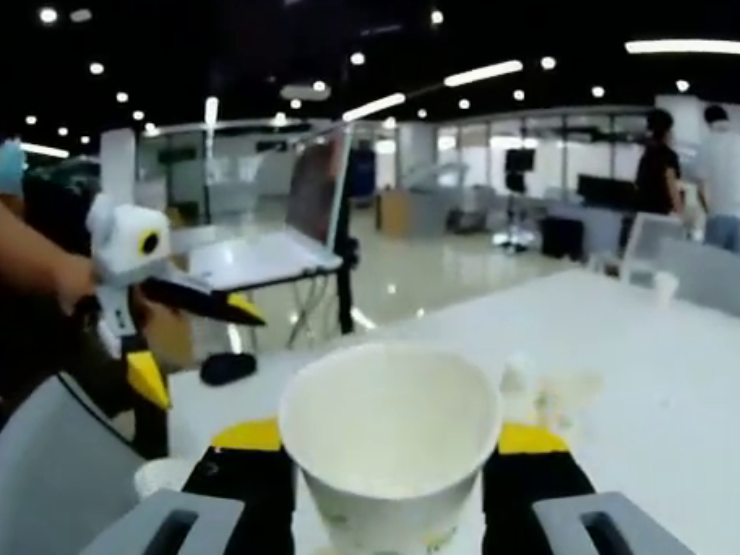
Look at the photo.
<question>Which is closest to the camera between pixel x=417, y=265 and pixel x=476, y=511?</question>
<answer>pixel x=476, y=511</answer>
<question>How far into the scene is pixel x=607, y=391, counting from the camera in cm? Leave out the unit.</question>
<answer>41</answer>
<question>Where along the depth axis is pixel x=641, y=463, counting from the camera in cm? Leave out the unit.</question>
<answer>27</answer>
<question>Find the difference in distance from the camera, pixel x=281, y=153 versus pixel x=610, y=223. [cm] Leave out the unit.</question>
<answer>203</answer>
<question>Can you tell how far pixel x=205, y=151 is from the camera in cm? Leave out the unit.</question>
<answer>524</answer>
